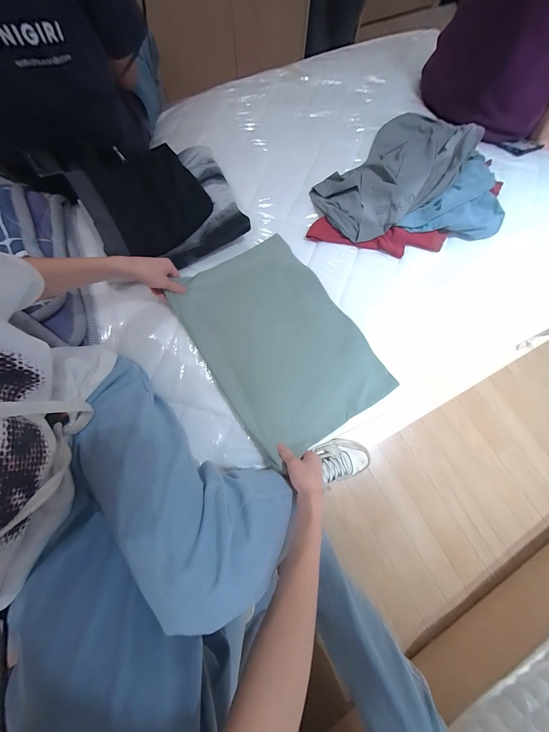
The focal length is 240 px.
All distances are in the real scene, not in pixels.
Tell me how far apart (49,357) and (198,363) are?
0.265m

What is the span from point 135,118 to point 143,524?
96.0 cm

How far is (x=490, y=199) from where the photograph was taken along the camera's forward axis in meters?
0.589

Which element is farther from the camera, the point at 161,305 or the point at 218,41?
the point at 218,41

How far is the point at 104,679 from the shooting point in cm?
22.7

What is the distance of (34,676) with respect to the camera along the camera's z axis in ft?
0.814

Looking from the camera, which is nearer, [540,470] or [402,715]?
[402,715]

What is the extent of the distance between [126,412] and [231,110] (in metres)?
0.895

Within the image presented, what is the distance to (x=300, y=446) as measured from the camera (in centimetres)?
47.8

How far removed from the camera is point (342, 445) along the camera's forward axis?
0.674 m

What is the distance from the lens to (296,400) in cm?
50.3

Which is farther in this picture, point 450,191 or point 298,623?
point 450,191

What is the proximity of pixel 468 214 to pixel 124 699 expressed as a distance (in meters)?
0.965

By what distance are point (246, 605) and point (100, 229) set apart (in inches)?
27.05

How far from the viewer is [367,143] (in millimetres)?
679

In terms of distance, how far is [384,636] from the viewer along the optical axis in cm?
49.2

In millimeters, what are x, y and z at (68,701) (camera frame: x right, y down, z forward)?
(-189, 309, 224)

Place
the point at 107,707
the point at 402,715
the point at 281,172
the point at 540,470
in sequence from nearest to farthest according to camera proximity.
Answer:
the point at 107,707 < the point at 402,715 < the point at 281,172 < the point at 540,470

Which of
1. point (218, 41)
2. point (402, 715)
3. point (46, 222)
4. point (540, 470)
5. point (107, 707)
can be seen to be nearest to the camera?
point (107, 707)

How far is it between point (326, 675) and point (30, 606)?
1057 millimetres

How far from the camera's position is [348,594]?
1.869ft

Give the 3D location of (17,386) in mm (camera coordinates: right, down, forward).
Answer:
(-285, 23, 270)

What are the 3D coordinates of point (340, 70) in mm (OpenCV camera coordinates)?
(201, -906, 744)
